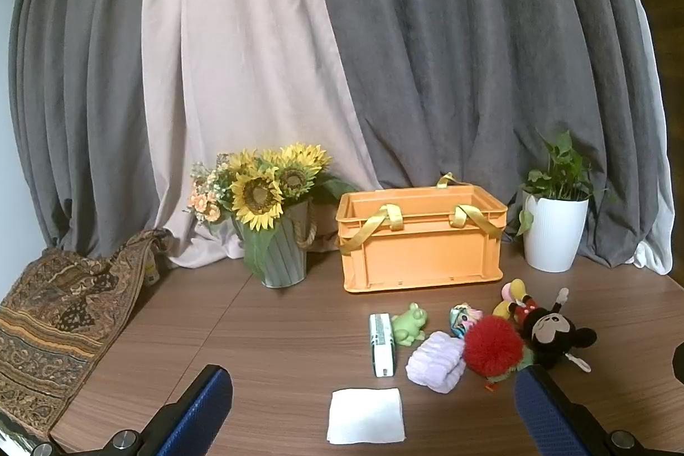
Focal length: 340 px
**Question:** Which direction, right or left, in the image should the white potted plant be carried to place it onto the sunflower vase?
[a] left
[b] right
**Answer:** [a] left

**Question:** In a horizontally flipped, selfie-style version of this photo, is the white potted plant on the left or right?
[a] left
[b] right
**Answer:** [a] left

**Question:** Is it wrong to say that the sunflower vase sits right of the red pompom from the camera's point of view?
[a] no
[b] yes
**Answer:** [b] yes

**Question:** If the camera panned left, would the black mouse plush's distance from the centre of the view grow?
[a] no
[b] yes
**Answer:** [b] yes

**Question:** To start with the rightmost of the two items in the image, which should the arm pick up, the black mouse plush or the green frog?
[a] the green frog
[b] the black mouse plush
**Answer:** [b] the black mouse plush

